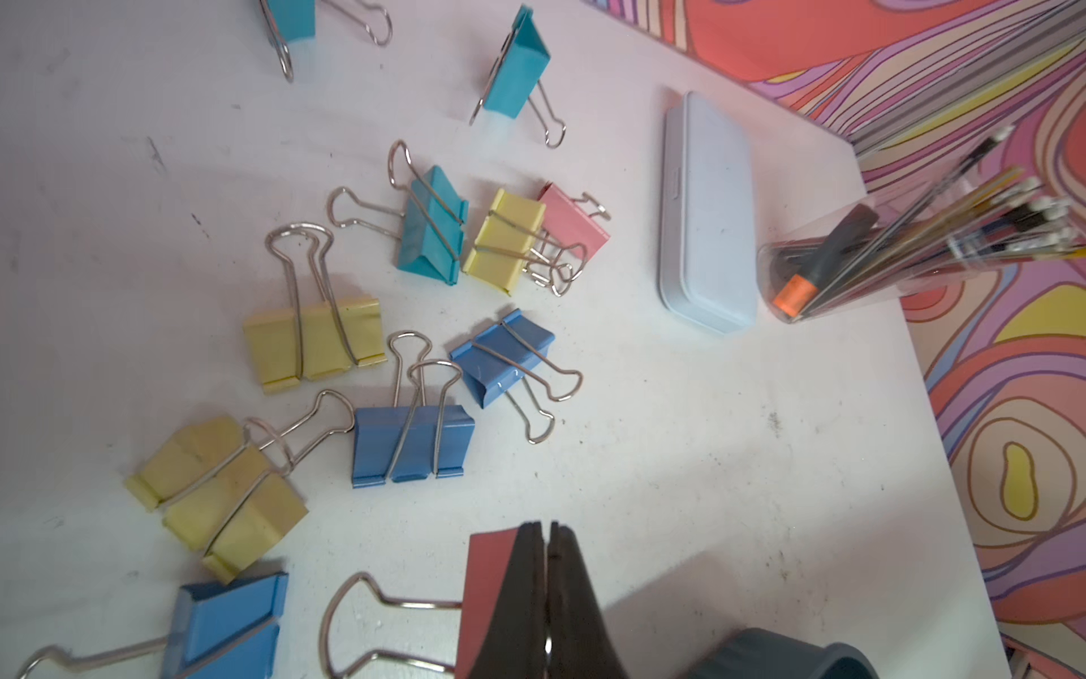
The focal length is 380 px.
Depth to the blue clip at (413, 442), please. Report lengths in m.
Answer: Approx. 0.172 m
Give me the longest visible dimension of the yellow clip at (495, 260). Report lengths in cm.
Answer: Approx. 5.1 cm
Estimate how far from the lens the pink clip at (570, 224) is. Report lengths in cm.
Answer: Approx. 25.2 cm
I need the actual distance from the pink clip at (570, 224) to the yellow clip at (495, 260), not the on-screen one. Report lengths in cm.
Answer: Approx. 6.5 cm
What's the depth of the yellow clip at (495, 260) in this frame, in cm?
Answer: Approx. 21.5 cm
